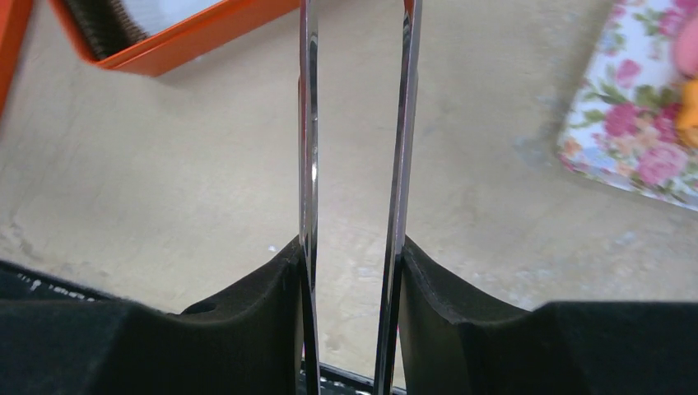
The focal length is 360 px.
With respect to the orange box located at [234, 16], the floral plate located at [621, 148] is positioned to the right in the frame.
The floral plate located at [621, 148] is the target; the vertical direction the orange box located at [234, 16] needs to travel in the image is down.
